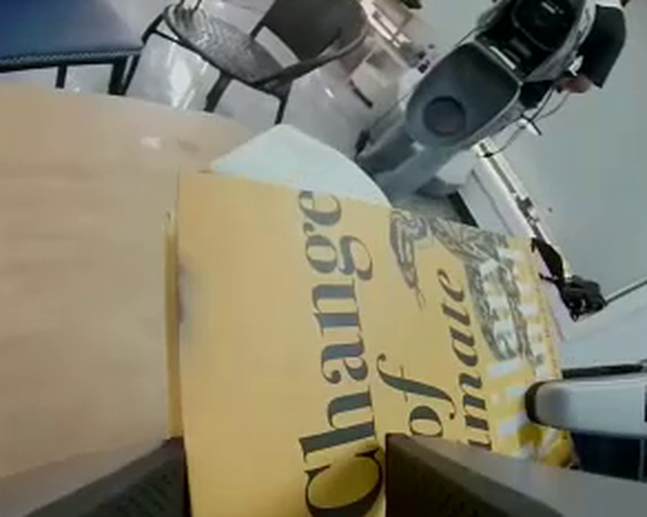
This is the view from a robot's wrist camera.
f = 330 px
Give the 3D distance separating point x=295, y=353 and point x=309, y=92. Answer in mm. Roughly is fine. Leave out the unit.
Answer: 2197
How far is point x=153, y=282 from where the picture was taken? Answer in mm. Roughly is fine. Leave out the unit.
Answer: 306
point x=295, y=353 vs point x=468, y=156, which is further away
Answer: point x=468, y=156
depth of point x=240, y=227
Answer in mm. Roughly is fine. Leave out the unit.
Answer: 101
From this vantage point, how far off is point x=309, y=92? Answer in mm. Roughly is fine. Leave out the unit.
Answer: 2008
